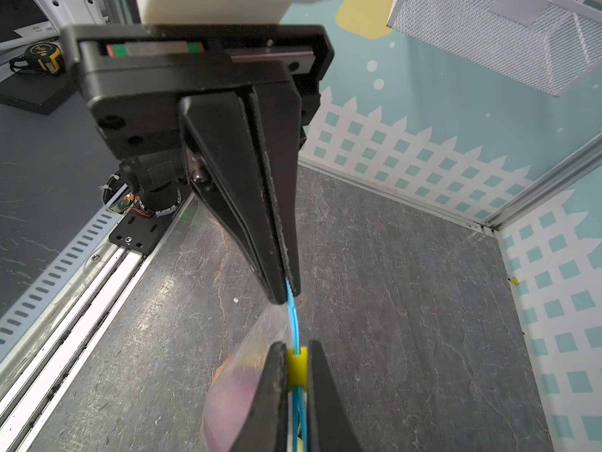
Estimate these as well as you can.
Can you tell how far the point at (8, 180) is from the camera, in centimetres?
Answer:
42.9
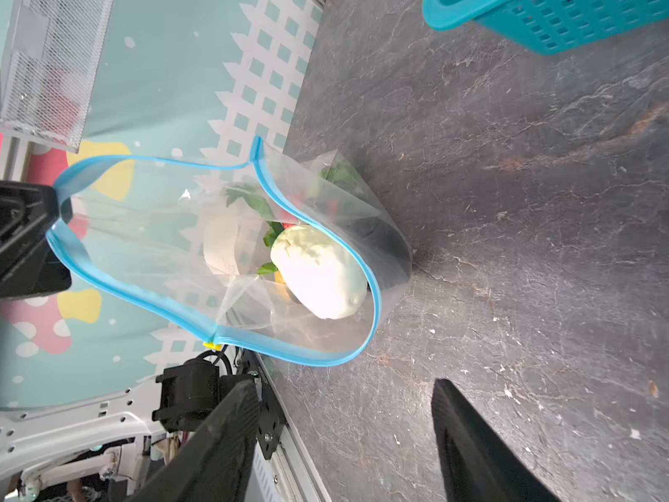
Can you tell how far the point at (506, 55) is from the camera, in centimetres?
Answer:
24.2
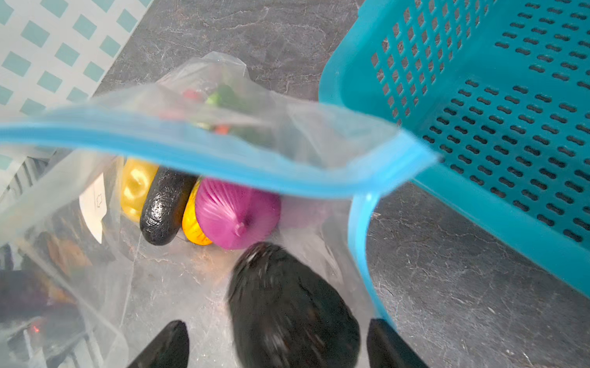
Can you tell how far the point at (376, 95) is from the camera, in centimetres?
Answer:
19.1
